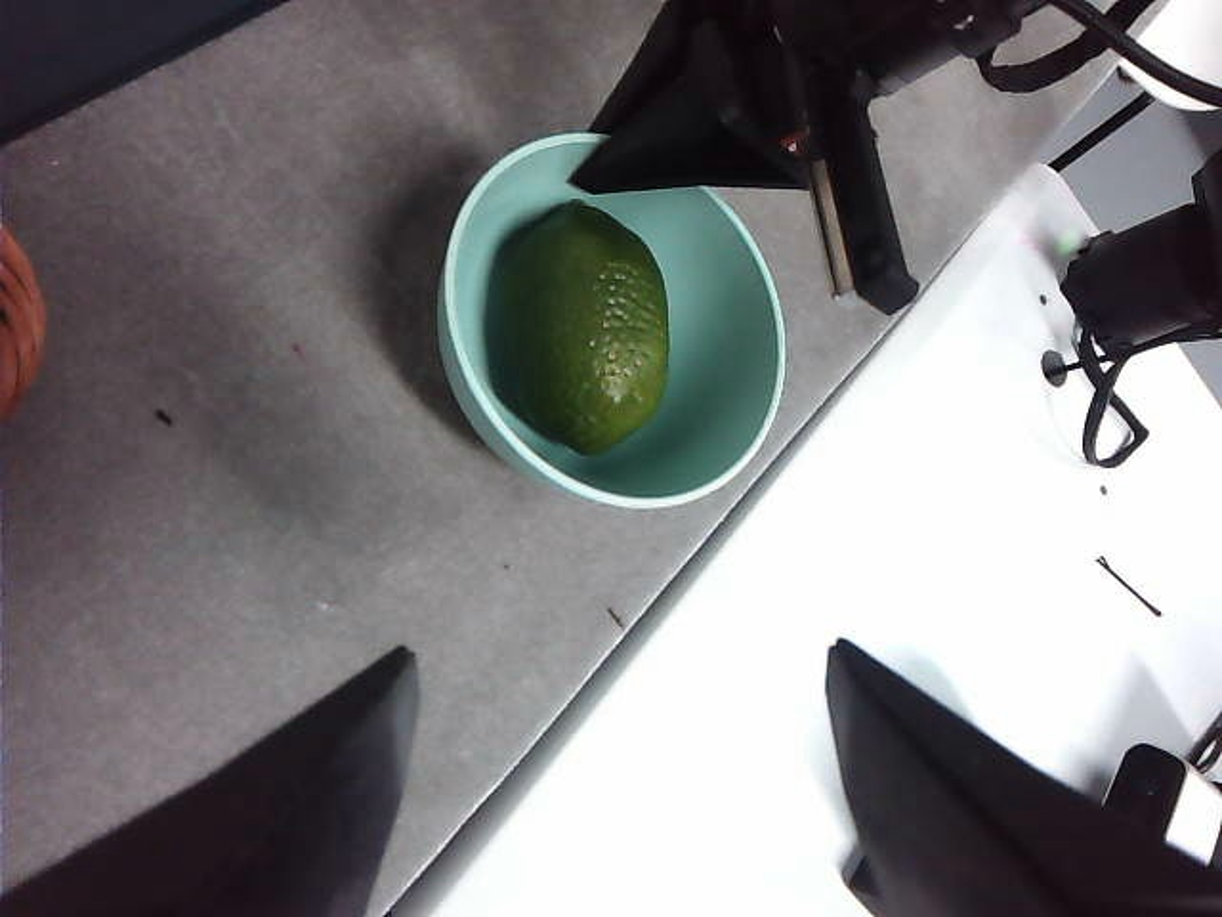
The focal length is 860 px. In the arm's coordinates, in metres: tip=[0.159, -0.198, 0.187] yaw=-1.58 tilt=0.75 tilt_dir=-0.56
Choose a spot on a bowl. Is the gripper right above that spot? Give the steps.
Bowl: at (715, 415)
Spot straight below the gripper: (388, 684)
Gap right in the picture ≈ 0.098 m
Gap up in the picture ≈ 0.090 m
Picture right, in the arm's axes = (cos(yaw), sin(yaw)) = (cos(-1.58), sin(-1.58)) = (-0.009, -1.000)
Picture up, in the arm's axes = (-sin(yaw), cos(yaw)) = (1.000, -0.009)
Move = gap right · picture right + gap up · picture up = 0.098 · (-0.009, -1.000) + 0.090 · (1.000, -0.009) = (0.089, -0.099) m
Goal = tip + move = (0.159, -0.198) + (0.089, -0.099) = (0.248, -0.297) m
Length of the move = √(0.089² + (-0.099)²) = 0.133 m
Lined up (within 0.02 m)? 0.133 ≥ 0.02, so no
